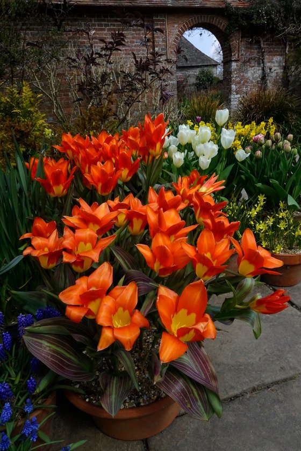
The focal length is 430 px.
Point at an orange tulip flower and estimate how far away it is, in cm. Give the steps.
Pixel: (183, 319)
Endpoints: (172, 359), (192, 283)
Size in the image = sqrt((192 - 172)^2 + (359 - 283)^2) = 79 px
Actual size ≈ 16.4 cm
Depth = focal length * actual size / size in the image = 430 * 16.4 / 79 = 89.3 cm
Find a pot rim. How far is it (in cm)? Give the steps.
Pixel: (122, 412)
Endpoints: (66, 397), (174, 402)
Size in the image = sqrt((174 - 66)^2 + (402 - 397)^2) = 108 px
Actual size ≈ 30.1 cm
Depth = focal length * actual size / size in the image = 430 * 30.1 / 108 = 119.8 cm
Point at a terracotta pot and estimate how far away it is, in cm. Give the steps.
Pixel: (130, 417)
Endpoints: (67, 398), (173, 420)
Size in the image = sqrt((173 - 67)^2 + (420 - 398)^2) = 108 px
Actual size ≈ 30.9 cm
Depth = focal length * actual size / size in the image = 430 * 30.9 / 108 = 123.0 cm
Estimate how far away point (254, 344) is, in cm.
165.1
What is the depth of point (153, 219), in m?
1.024
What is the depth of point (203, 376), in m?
1.047
